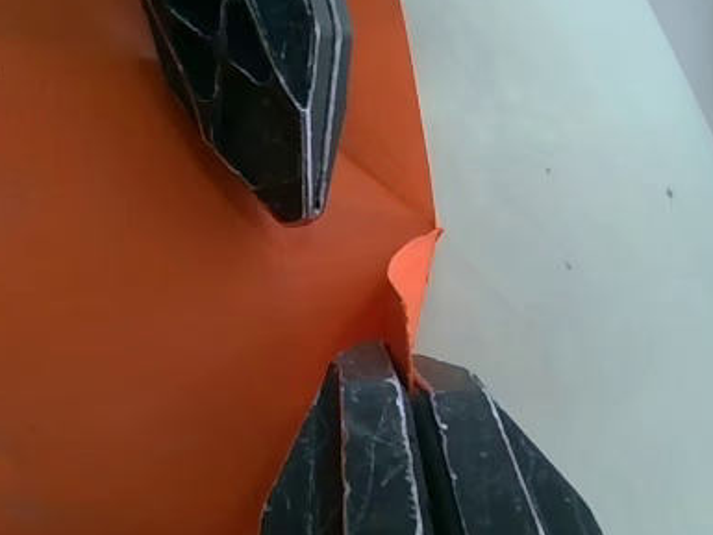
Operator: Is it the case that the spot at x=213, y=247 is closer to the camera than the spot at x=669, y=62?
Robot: Yes.
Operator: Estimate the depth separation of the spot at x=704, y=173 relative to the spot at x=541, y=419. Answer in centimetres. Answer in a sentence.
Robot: With the spot at x=541, y=419 set to zero depth, the spot at x=704, y=173 sits at 10.7 centimetres.
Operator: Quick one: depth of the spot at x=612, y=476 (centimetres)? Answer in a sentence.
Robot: The spot at x=612, y=476 lies at roughly 14.7 centimetres from the camera.
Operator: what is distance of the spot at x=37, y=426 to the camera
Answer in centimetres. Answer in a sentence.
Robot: Along the camera's viewing axis, the spot at x=37, y=426 is 8.7 centimetres out.
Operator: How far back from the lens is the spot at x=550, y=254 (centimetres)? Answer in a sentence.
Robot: The camera is separated from the spot at x=550, y=254 by 16.9 centimetres.
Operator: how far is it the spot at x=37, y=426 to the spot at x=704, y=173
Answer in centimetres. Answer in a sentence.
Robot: The segment joining the spot at x=37, y=426 and the spot at x=704, y=173 has a length of 23.1 centimetres.
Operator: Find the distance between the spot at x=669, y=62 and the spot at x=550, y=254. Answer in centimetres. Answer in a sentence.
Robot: Between the spot at x=669, y=62 and the spot at x=550, y=254, the distance is 14.4 centimetres.
